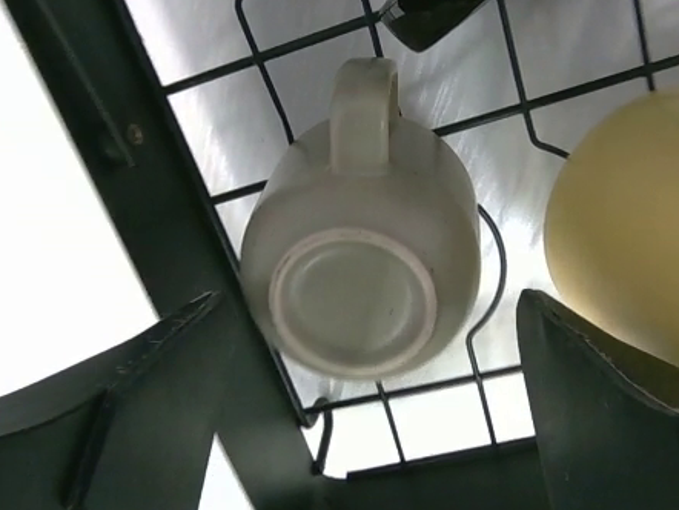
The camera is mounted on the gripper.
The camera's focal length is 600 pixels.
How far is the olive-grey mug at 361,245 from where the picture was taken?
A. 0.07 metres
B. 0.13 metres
B.
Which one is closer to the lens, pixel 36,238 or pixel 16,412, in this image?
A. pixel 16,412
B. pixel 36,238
A.
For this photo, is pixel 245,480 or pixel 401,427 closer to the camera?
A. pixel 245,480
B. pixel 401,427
A.
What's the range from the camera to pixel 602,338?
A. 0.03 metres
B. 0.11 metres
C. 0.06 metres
B.
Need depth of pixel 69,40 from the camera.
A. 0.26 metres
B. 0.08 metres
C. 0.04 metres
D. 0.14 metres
D.
